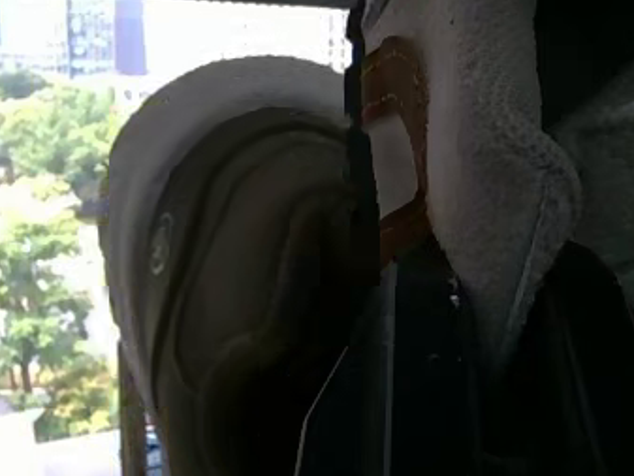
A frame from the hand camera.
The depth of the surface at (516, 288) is 0.072 m.
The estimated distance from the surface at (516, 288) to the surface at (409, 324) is 0.011 m.
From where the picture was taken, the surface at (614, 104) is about 0.084 m away.
